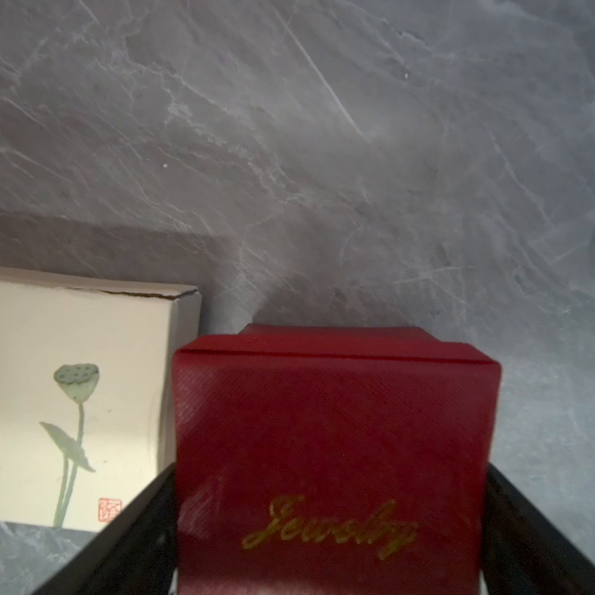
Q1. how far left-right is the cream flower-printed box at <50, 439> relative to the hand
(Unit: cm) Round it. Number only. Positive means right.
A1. -10

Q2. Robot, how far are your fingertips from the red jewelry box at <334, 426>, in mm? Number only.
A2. 24

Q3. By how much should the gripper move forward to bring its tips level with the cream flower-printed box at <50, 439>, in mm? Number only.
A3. 24

